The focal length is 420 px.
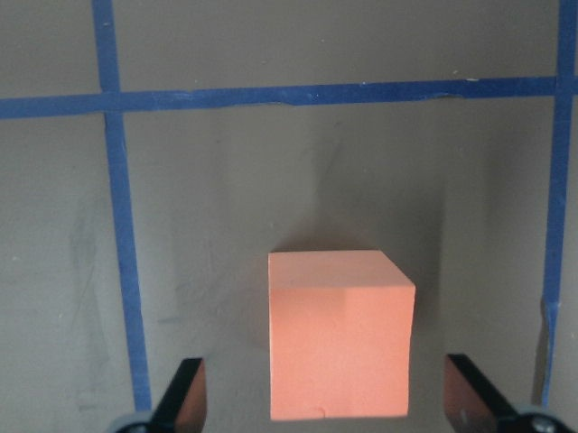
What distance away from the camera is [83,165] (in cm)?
21.5

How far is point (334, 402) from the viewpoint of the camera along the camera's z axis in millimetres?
180

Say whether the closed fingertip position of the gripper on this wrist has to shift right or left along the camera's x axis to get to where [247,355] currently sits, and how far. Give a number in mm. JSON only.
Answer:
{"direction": "left", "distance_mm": 36}

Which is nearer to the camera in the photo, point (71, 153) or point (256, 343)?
point (71, 153)

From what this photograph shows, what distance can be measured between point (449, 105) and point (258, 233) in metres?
0.119

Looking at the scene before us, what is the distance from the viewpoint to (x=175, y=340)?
234mm

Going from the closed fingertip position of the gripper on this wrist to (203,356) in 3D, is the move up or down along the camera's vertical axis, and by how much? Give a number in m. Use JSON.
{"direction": "down", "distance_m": 0.021}

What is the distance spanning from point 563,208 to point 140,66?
0.767ft

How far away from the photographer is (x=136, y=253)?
0.735 ft

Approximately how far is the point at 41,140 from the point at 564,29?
0.270 meters

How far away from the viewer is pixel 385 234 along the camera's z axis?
8.89 inches

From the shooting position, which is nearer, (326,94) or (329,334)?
(329,334)

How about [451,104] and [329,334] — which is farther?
[451,104]

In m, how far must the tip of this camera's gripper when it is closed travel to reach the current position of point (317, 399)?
0.028

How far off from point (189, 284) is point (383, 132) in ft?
0.431

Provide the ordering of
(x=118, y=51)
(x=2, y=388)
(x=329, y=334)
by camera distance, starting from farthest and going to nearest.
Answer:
(x=2, y=388)
(x=118, y=51)
(x=329, y=334)

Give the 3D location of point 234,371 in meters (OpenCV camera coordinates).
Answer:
(-0.032, 0.087, 0.239)

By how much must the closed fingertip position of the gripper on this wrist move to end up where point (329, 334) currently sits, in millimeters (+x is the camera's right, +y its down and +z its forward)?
(4, -9, 14)

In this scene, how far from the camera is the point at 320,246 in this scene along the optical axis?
0.227 meters

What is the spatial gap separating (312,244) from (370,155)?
0.185ft

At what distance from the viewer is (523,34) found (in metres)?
0.210

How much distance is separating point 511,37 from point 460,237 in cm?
10.5

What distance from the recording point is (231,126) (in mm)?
214

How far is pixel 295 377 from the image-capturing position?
0.582ft

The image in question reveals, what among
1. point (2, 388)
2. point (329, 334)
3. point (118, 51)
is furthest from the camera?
point (2, 388)

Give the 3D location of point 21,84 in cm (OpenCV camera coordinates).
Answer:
(-13.4, -6.6, 20.7)

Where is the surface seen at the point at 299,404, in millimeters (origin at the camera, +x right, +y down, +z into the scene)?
(4, 80, 180)
